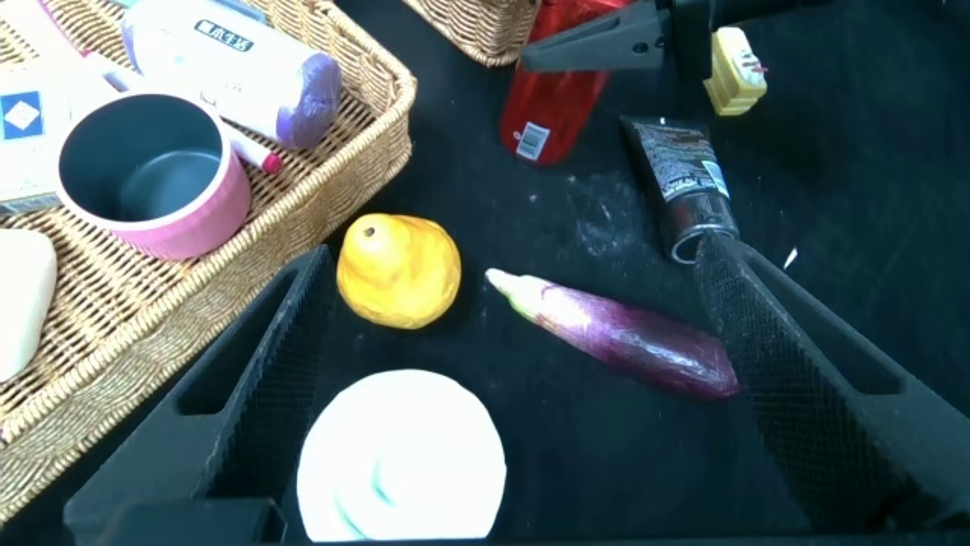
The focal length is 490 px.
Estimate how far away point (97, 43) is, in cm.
34.4
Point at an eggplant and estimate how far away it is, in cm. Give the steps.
Position in the image: (652, 348)
Edges: (602, 360), (623, 305)
Apparent span = √((623 - 602)² + (360 - 305)²) = 59 px
True span ≈ 3.6 cm
Distance = focal length · true span / apparent span = 490 · 3.6 / 59 = 29.9 cm
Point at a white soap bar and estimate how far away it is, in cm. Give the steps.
Position in the image: (28, 270)
Edges: (28, 231), (28, 363)
Apparent span = 363 - 231 = 132 px
True span ≈ 7.4 cm
Distance = focal length · true span / apparent span = 490 · 7.4 / 132 = 27.5 cm
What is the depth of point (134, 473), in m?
0.062
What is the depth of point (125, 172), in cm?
30.0
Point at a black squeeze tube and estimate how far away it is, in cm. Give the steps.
Position in the image: (678, 169)
Edges: (647, 193), (719, 168)
Apparent span = √((719 - 647)² + (193 - 168)²) = 76 px
True span ≈ 5.3 cm
Distance = focal length · true span / apparent span = 490 · 5.3 / 76 = 34.2 cm
